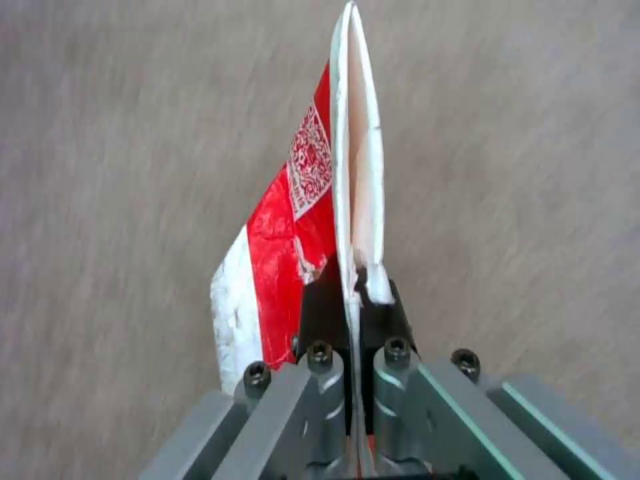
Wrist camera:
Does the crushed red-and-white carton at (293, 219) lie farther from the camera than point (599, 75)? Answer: No
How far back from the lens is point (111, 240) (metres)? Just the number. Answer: 0.181
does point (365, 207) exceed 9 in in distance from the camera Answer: No
